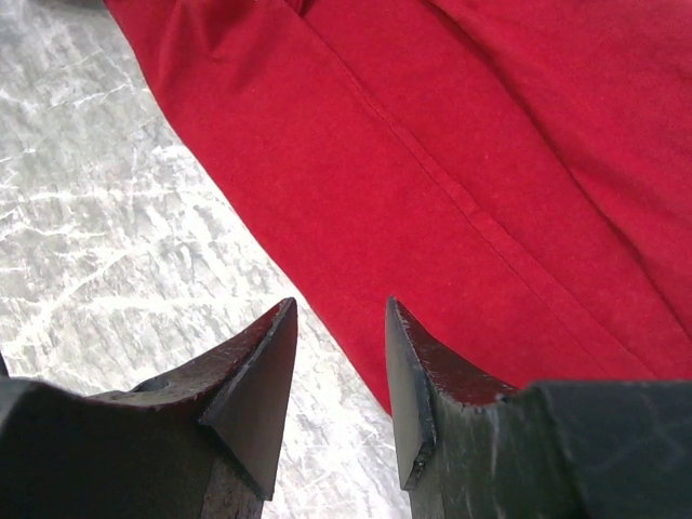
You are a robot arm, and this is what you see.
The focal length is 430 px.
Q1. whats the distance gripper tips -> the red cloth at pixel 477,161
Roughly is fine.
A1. ~14cm

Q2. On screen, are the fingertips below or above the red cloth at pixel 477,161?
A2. below

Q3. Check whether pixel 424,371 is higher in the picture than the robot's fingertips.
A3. no

